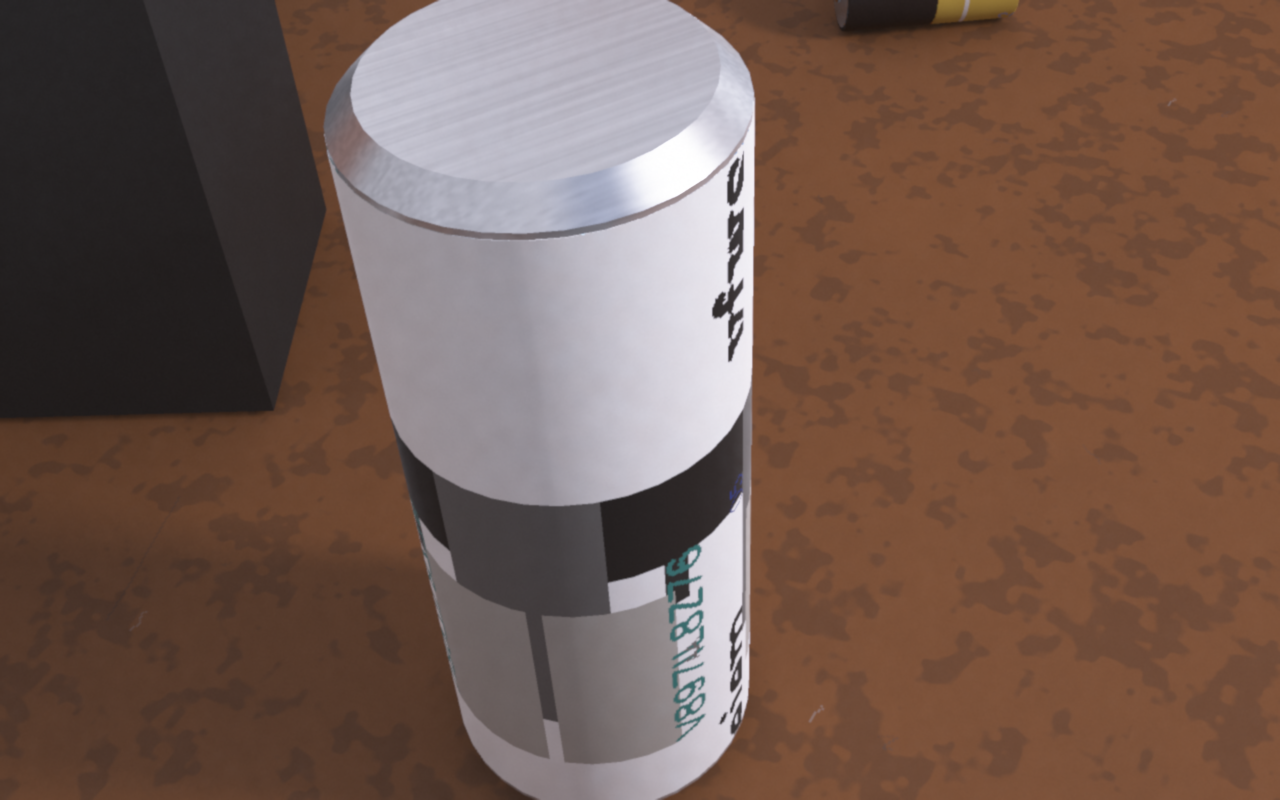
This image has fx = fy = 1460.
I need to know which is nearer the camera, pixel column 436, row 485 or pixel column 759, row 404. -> Pixel column 436, row 485.
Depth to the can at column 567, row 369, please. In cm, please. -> The can at column 567, row 369 sits about 17.6 cm away.
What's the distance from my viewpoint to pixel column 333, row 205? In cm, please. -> It's 38.3 cm away.
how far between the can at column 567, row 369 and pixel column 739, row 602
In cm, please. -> Around 7.3 cm.
